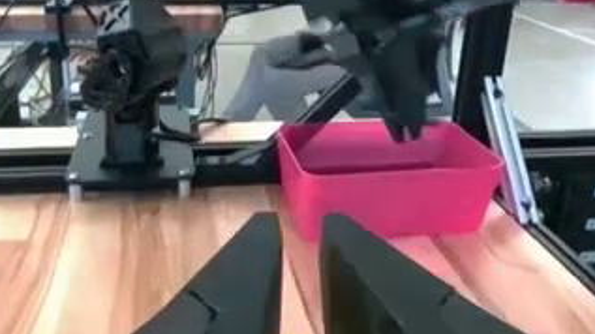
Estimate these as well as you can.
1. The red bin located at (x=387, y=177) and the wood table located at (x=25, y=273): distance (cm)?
30.8 cm
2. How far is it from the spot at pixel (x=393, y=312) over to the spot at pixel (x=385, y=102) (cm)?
39.3 cm
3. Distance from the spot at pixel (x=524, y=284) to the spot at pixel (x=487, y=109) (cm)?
20.7 cm
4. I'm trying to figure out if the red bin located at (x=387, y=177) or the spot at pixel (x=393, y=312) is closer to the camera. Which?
the spot at pixel (x=393, y=312)
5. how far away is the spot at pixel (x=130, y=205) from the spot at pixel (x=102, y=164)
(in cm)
5.9 cm
